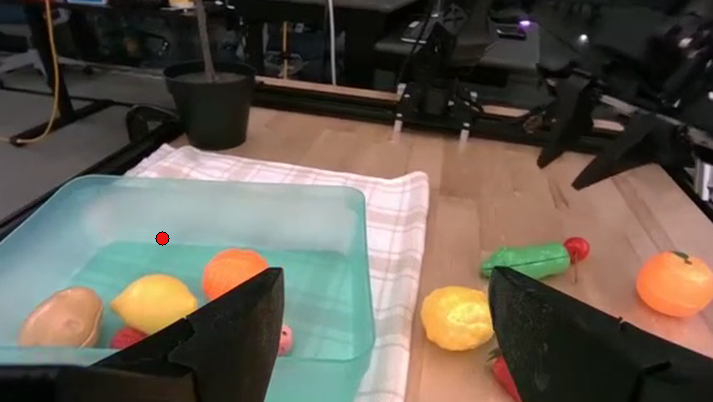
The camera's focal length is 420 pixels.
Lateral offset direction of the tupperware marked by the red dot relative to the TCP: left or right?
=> left
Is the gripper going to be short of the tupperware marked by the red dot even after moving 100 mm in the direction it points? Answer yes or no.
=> yes
